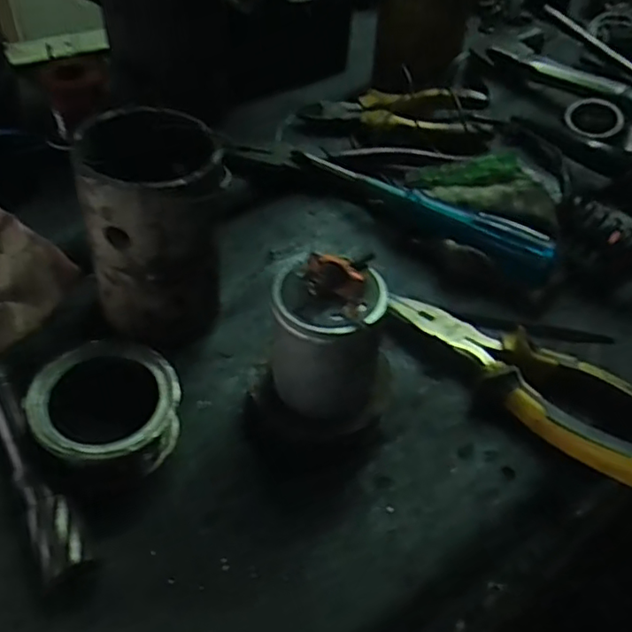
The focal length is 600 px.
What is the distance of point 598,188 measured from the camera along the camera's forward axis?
478 millimetres

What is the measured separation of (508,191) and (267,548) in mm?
274

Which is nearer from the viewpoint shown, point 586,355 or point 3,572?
point 3,572

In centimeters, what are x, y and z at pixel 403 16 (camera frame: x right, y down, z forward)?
(7.0, -24.1, 48.1)

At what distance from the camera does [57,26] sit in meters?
0.66

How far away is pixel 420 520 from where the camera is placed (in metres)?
0.27

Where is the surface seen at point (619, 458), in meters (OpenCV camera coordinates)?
(0.140, 0.066, 0.276)

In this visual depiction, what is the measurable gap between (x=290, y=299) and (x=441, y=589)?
0.463 ft

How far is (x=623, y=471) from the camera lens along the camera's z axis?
27.6 centimetres

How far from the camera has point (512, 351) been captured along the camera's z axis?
12.69 inches

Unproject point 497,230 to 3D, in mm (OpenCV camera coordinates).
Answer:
(114, -54, 376)

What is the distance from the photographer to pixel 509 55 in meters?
0.57

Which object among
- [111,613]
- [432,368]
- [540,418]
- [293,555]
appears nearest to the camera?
[111,613]

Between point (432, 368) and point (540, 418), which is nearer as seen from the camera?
point (540, 418)

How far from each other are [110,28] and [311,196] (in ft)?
0.64

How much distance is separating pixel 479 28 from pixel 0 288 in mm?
602

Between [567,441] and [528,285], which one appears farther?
[528,285]

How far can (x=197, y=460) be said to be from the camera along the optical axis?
0.29m

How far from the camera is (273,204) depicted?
0.44 metres

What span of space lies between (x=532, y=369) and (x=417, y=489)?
9.5cm

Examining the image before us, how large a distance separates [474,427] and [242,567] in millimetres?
135

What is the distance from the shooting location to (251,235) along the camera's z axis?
1.358 feet

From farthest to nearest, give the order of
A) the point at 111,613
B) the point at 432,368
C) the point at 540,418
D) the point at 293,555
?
the point at 432,368 → the point at 540,418 → the point at 293,555 → the point at 111,613
